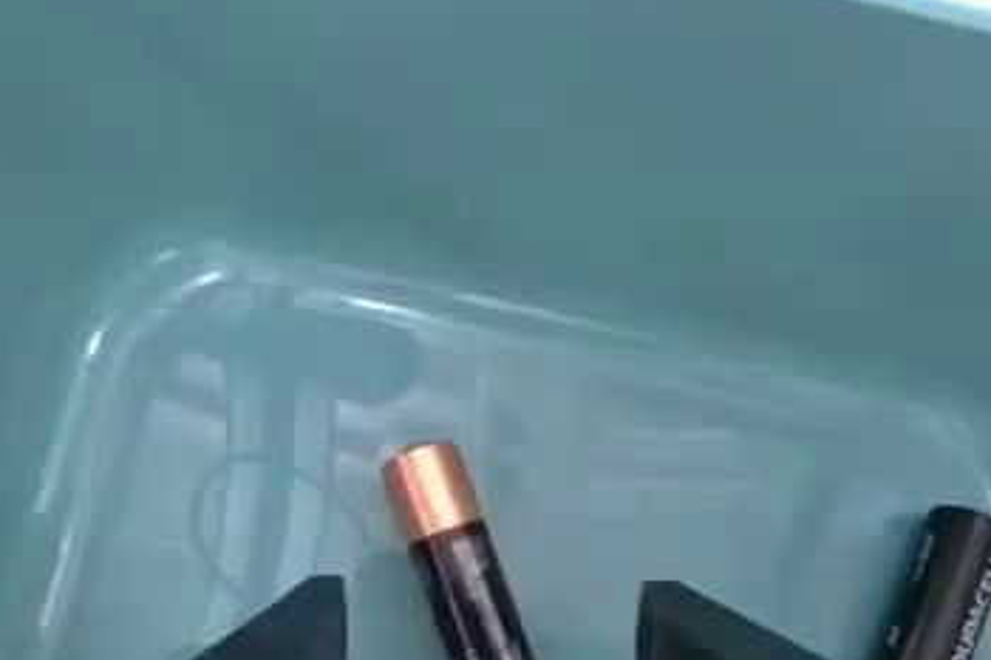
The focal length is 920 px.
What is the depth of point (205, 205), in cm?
15.5
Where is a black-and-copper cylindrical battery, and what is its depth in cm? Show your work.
Location: (428, 488)
Endpoints: (431, 601), (503, 574)
Span in pixels = √((503 − 431)² + (601 − 574)²) = 77 px
Real span ≈ 1.2 cm
Depth = focal length × real span ÷ span in pixels = 920 × 1.2 ÷ 77 = 14.3 cm
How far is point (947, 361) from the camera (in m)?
0.155
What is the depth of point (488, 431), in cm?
16.2
